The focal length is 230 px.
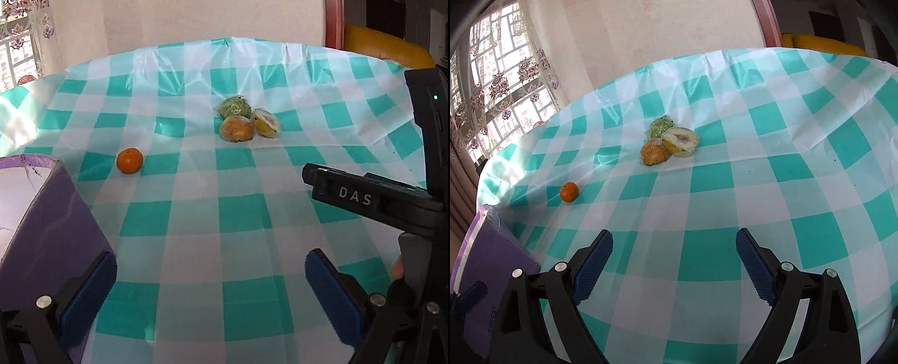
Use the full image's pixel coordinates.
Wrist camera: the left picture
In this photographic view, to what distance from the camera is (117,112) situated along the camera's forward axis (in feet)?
1.280

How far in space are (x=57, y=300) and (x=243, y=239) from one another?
7.38 inches

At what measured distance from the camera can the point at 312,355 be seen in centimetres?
12.9

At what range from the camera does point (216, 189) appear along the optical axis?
289 mm

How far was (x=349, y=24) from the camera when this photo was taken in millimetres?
1030

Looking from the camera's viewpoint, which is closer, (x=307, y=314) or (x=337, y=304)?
(x=337, y=304)

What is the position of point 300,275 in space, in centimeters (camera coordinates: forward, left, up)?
(19.0, -7.0, -8.4)

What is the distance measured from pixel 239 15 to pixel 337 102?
1.861 ft

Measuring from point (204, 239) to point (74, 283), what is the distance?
0.165 metres

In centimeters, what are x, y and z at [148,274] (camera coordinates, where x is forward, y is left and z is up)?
(19.6, 7.1, -8.7)

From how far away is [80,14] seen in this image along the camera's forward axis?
24.10 inches

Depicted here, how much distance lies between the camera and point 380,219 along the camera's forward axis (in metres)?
0.103

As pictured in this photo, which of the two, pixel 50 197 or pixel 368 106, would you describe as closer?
pixel 50 197

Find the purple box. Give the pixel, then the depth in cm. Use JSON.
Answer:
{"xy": [38, 241], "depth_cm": 10.3}

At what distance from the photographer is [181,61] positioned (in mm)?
425

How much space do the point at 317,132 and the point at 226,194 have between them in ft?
0.788

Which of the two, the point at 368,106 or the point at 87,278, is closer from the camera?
the point at 87,278

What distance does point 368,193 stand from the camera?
0.110 metres

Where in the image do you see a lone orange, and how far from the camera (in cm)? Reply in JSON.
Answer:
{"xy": [129, 160], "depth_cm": 31.1}
